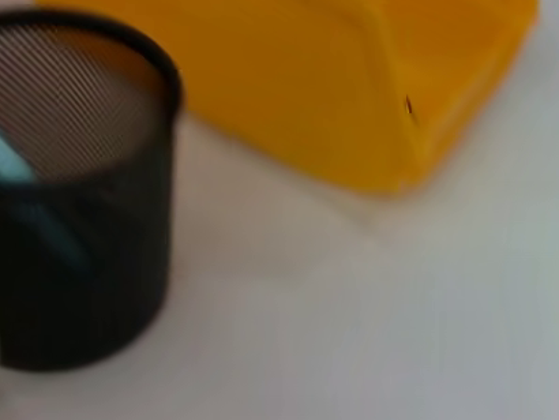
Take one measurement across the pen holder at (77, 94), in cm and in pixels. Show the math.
True size ≈ 12.0 cm
Opposite edges: (75, 12), (75, 367)
Size in pixels = 367 − 12 = 355 px
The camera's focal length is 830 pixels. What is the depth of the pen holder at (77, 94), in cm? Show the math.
Distance = focal length × true size / size in pixels = 830 × 12.0 / 355 = 28.1 cm
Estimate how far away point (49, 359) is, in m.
0.284
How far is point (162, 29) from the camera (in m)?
0.350
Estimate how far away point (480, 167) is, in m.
0.401
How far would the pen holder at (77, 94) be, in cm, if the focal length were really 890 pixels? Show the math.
Distance = focal length × true size / size in pixels = 890 × 12.0 / 355 = 30.1 cm
